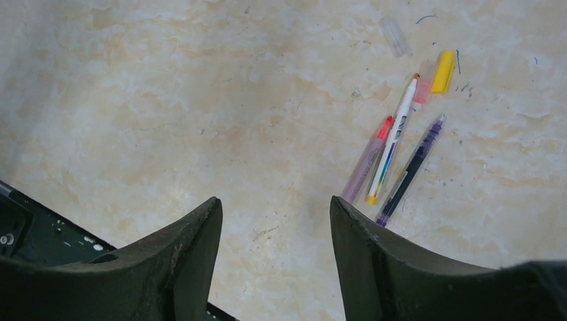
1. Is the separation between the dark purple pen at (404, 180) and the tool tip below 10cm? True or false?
False
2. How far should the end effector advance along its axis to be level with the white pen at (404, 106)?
13.9cm
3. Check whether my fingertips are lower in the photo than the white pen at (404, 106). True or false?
True
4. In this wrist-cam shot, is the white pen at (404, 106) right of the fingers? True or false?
True
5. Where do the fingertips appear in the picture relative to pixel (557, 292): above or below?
Above
